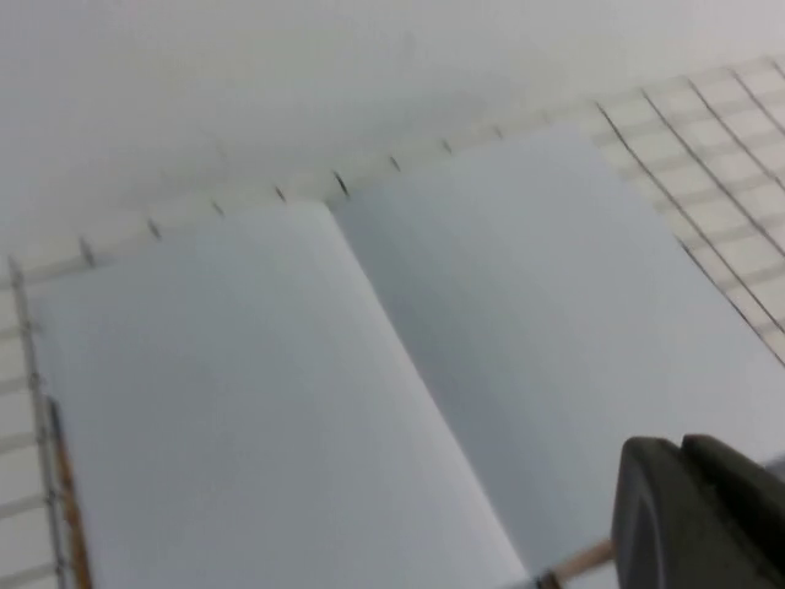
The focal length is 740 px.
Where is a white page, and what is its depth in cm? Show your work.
Location: (260, 441)
Endpoints: (74, 470), (424, 387)
Size in pixels = √((424 - 74)² + (470 - 387)²) = 360 px
Real size ≈ 22.2 cm
Depth = focal length × real size / size in pixels = 740 × 22.2 / 360 = 45.6 cm
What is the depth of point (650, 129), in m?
0.69
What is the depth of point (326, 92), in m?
0.55
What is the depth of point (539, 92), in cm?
63.3
